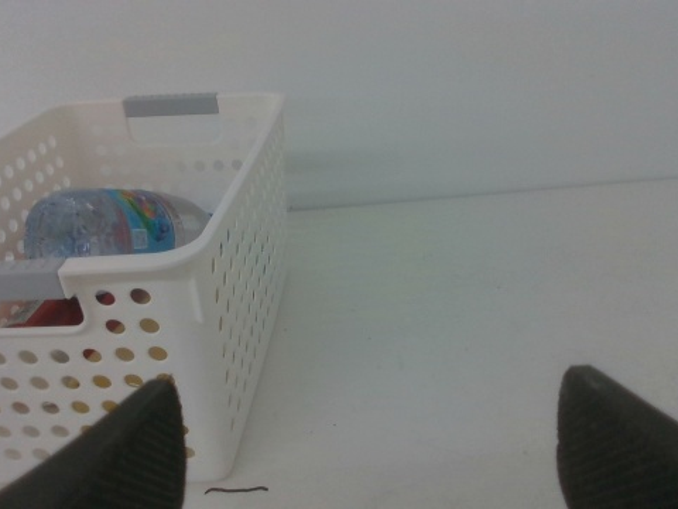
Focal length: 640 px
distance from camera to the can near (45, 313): 12.4 inches.
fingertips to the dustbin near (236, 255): 8.1 inches.
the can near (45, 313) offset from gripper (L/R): Left: 6.0 inches.
